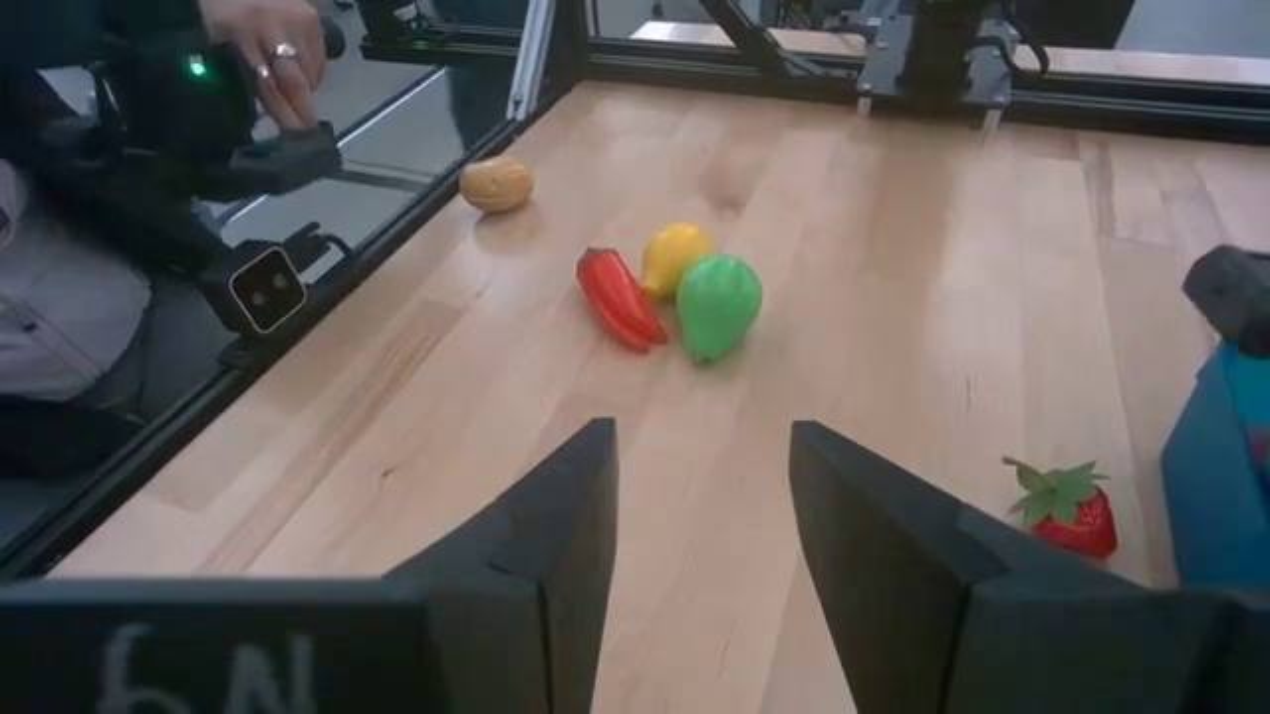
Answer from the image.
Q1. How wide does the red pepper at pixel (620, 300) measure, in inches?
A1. Close to 1.2 inches.

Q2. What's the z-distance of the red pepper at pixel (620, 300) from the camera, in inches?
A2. It's roughly 15.4 inches from the lens.

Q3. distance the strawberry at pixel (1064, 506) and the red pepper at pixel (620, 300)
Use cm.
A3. Just about 24.7 centimeters.

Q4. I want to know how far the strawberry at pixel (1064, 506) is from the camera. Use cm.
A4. 26.8 centimeters from the camera.

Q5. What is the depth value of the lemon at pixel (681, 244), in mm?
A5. The camera is 398 millimeters from the lemon at pixel (681, 244).

